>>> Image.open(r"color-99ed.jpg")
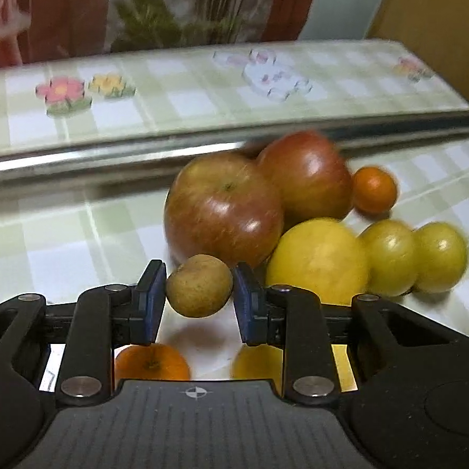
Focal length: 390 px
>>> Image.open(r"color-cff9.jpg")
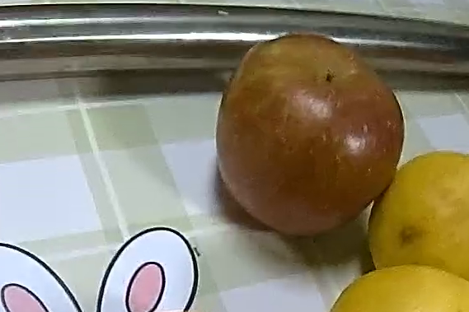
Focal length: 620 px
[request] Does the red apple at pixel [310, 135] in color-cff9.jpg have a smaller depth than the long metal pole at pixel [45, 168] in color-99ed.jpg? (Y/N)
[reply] Y.
